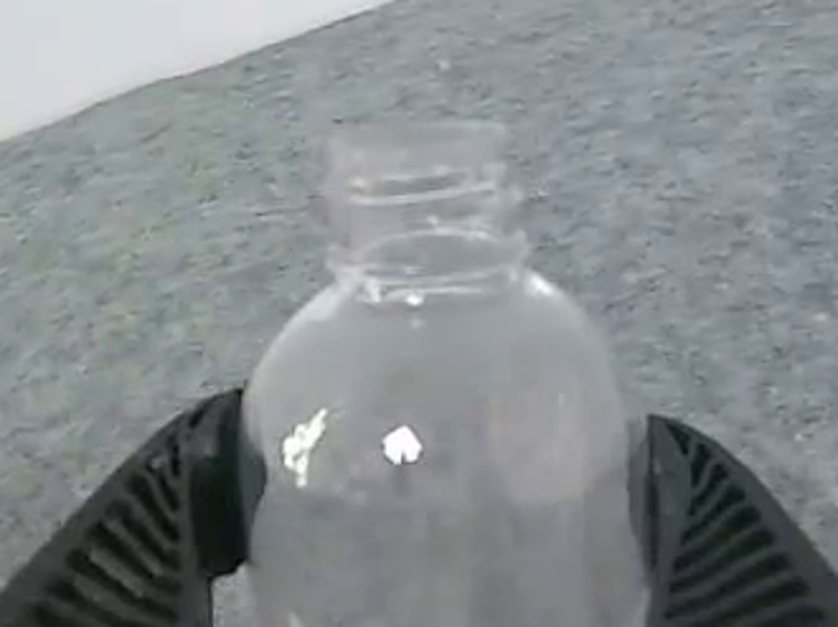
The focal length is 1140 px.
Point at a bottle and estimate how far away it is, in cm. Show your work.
Location: (448, 569)
Edge pixels: (253, 470), (641, 463)
Size in pixels = √((641 − 253)² + (470 − 463)²) = 388 px
Real size ≈ 4.0 cm
Depth = focal length × real size ÷ size in pixels = 1140 × 4.0 ÷ 388 = 11.8 cm
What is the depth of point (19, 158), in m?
0.428
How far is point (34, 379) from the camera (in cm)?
33.3
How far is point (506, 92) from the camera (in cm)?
40.9
